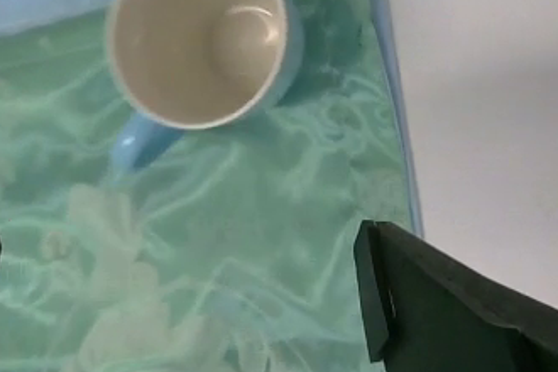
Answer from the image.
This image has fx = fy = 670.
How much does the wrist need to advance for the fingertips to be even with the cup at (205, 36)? 197 mm more.
